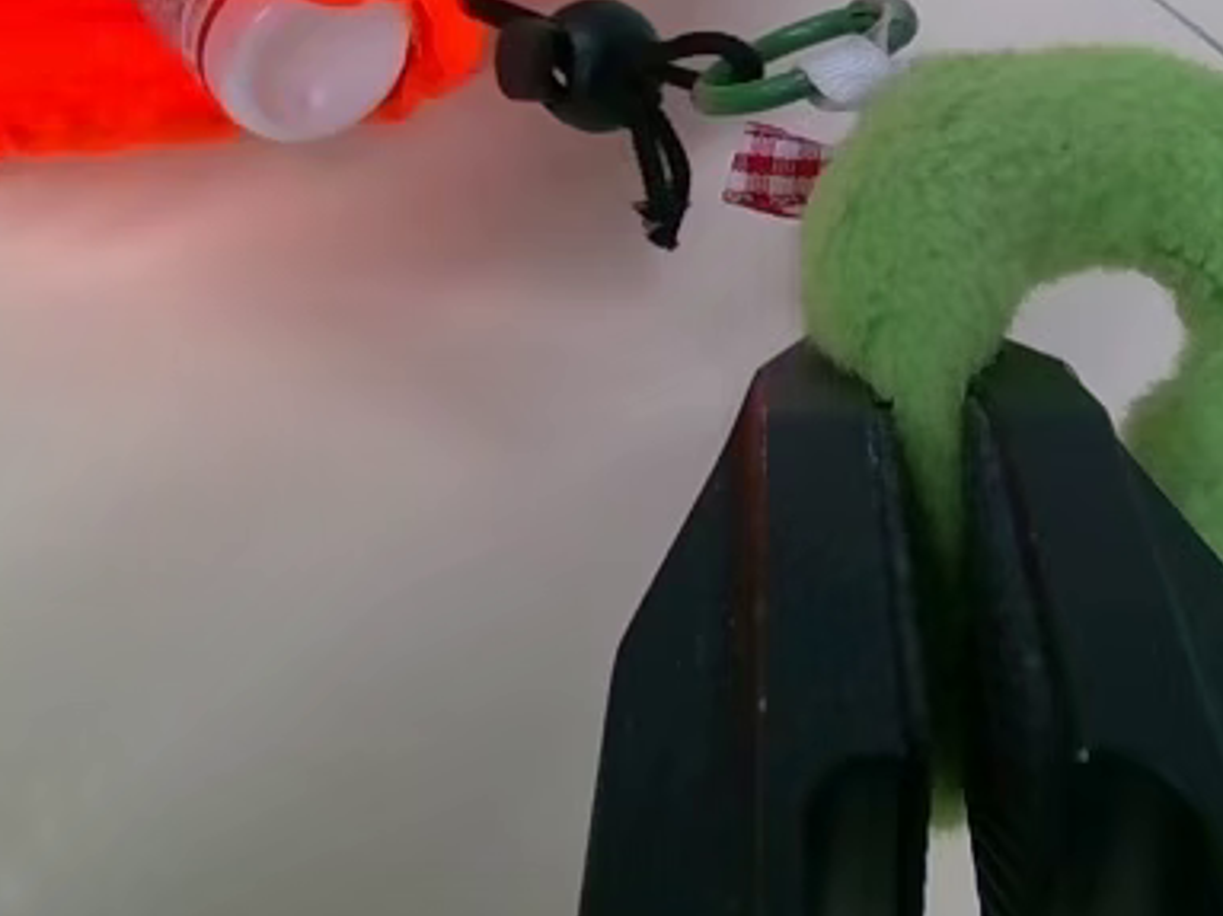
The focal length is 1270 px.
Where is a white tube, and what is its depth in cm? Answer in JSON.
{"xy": [301, 59], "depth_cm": 19.5}
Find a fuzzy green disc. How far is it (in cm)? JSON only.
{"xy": [1215, 279], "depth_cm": 9.2}
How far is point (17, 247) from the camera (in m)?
0.20
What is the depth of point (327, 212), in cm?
21.8
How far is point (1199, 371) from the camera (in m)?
0.09
